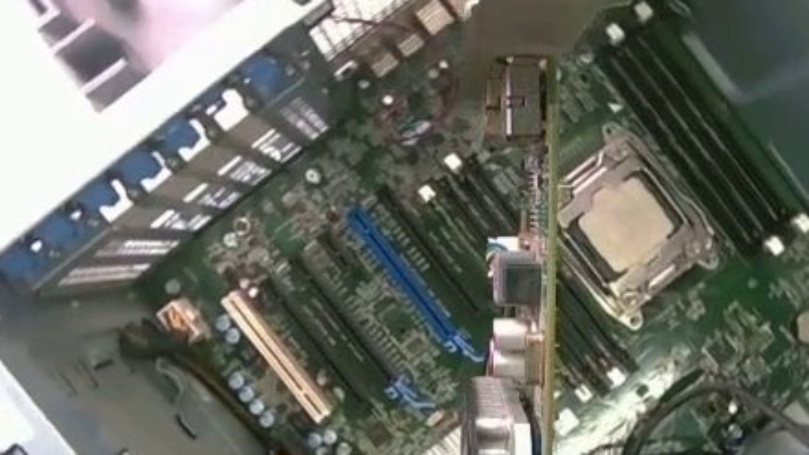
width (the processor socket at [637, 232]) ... 7.6 centimetres
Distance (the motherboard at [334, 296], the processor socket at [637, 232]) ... 17.3 centimetres
